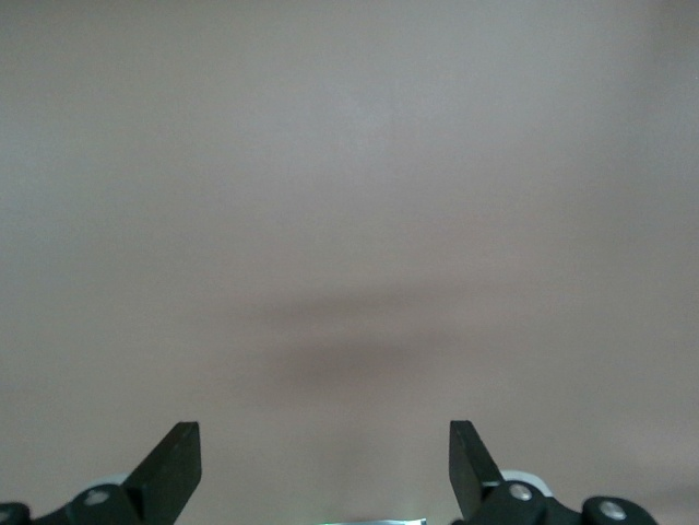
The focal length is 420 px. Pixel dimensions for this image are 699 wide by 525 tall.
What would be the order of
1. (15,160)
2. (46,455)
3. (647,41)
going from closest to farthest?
1. (647,41)
2. (15,160)
3. (46,455)

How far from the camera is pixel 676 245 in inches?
23.60

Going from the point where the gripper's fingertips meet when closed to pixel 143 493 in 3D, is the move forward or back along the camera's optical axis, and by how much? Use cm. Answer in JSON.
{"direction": "back", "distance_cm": 5.1}

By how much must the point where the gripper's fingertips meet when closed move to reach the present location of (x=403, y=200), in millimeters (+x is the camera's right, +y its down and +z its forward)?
(82, -156, 432)

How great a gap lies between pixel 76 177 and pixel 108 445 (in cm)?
42.2

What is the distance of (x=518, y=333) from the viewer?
628mm

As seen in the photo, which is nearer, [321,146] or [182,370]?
[321,146]

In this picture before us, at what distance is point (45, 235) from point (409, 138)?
54.6cm

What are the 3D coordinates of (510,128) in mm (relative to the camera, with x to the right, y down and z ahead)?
(216, -190, 576)

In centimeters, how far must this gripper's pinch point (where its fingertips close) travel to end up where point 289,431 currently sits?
54.5

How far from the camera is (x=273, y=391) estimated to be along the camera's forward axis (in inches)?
25.70

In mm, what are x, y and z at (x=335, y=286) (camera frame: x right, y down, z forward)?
(-25, 27, 621)

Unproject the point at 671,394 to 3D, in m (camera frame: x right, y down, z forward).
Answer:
(0.486, 0.194, 0.640)

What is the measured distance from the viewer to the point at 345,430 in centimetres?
66.2

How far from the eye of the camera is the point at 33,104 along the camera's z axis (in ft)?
1.91

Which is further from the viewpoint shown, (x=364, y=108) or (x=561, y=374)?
(x=561, y=374)

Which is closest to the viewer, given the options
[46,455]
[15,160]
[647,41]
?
[647,41]

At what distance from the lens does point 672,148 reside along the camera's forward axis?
0.58 m

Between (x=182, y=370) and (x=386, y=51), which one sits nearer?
(x=386, y=51)

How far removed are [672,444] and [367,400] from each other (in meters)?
0.48

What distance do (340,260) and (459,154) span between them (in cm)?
22.3

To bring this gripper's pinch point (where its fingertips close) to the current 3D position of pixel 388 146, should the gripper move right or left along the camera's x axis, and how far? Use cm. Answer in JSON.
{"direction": "right", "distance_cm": 5.9}

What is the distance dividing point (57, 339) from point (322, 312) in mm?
413

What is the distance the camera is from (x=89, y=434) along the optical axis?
67.4cm

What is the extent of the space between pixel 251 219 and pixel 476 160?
32.7 cm

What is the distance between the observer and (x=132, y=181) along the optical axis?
0.60 m

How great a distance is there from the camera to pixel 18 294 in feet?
2.08
